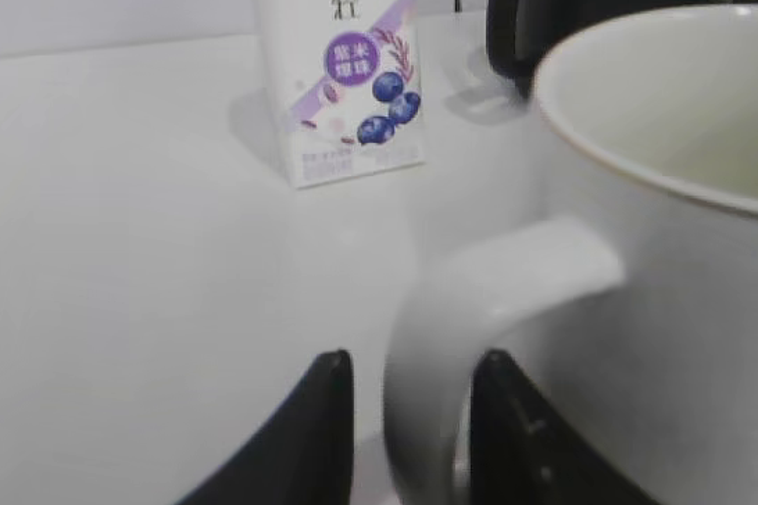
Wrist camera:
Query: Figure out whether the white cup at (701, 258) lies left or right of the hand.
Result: right
